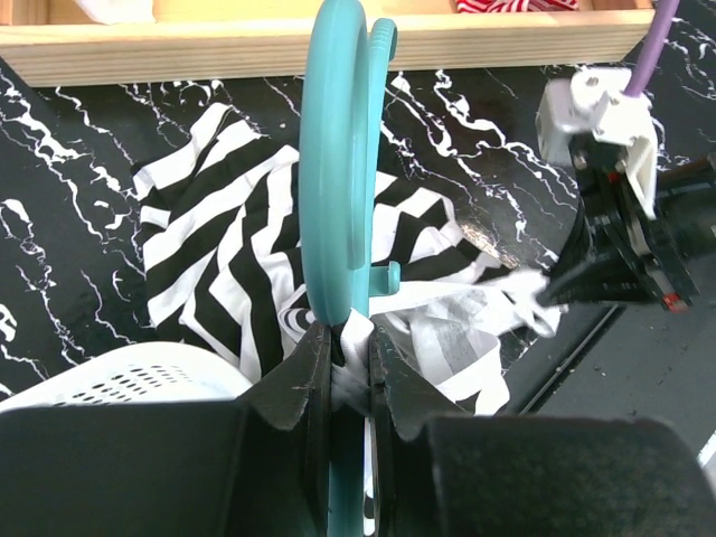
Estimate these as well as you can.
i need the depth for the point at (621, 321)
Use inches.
Close to 14.9 in.
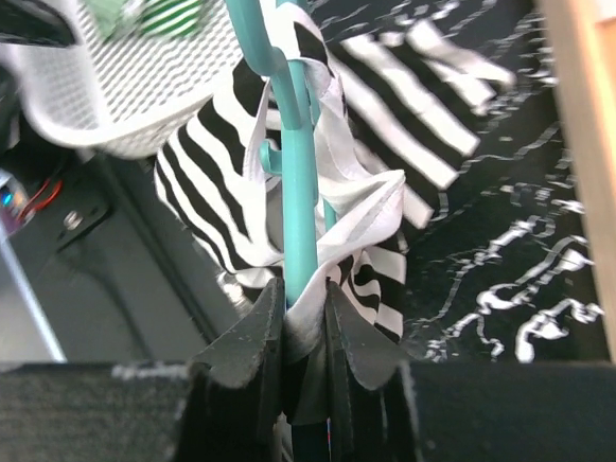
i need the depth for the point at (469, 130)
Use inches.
Close to 14.6 in.
